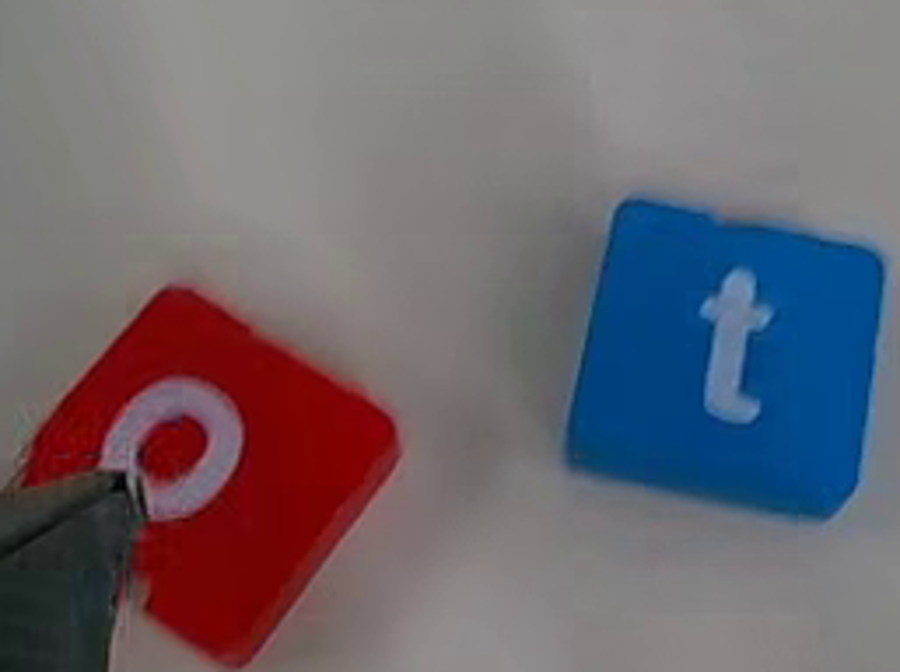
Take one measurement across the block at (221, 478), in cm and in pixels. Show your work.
Physical size ≈ 3.3 cm
Edge pixels: (84, 376), (326, 556)
Size in pixels = √((326 - 84)² + (556 - 376)²) = 302 px
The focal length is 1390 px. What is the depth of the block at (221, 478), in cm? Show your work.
Distance = focal length · physical size / size in pixels = 1390 · 3.3 / 302 = 15.2 cm
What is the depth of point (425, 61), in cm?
18.5
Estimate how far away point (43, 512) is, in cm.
9.0
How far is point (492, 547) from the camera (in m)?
0.157
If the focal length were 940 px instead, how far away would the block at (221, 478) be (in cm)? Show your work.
Distance = focal length · physical size / size in pixels = 940 · 3.3 / 302 = 10.3 cm
